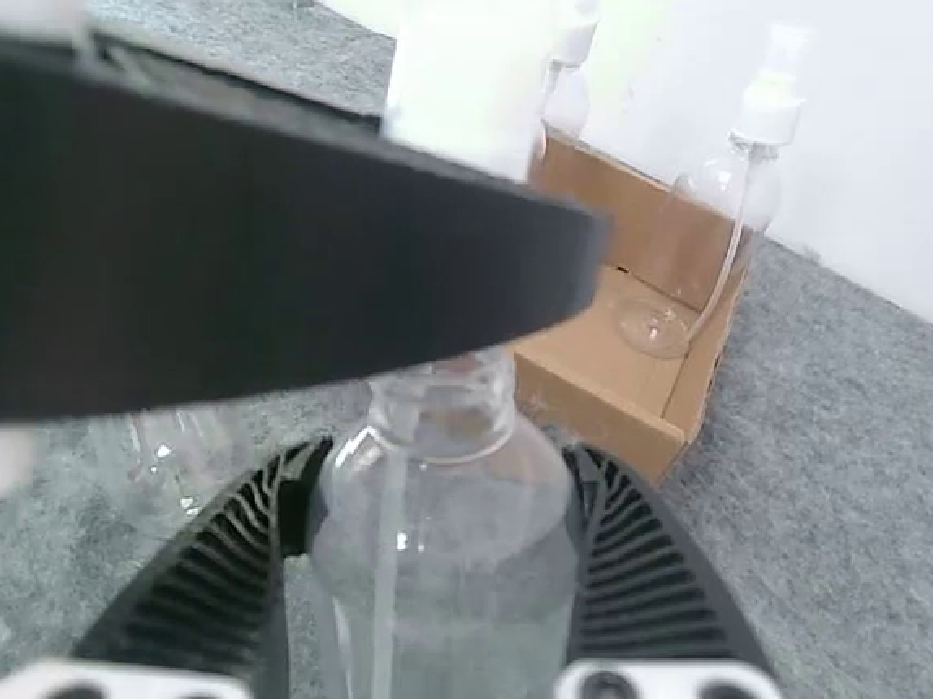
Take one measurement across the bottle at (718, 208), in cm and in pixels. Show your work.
Actual size: about 14.0 cm
Edge pixels: (642, 351), (803, 52)
Size in the image = sqrt((803 - 642)^2 + (351 - 52)^2) = 340 px
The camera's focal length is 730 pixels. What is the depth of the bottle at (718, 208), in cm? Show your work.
Depth = focal length * actual size / size in the image = 730 * 14.0 / 340 = 30.1 cm
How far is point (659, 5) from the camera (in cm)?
43.4
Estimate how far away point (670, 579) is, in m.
0.090
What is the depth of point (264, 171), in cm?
5.8
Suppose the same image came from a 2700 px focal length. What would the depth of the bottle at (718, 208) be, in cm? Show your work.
Depth = focal length * actual size / size in the image = 2700 * 14.0 / 340 = 111.2 cm
